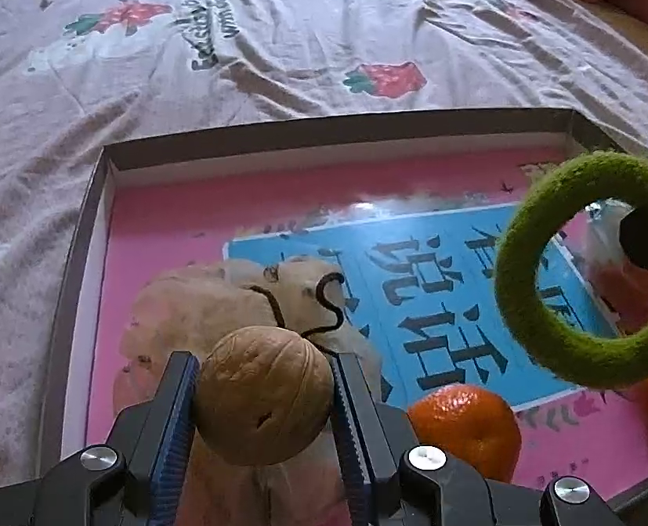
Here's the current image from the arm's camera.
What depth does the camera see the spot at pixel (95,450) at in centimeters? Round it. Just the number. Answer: 7
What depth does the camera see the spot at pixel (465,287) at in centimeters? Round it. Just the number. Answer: 21
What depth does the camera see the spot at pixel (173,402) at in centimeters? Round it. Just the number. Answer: 9
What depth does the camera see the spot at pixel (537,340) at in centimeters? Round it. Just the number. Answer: 14
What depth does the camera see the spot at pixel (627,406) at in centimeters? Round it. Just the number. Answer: 17
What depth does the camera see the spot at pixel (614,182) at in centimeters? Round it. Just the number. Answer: 13
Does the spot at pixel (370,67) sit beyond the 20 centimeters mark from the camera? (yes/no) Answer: yes
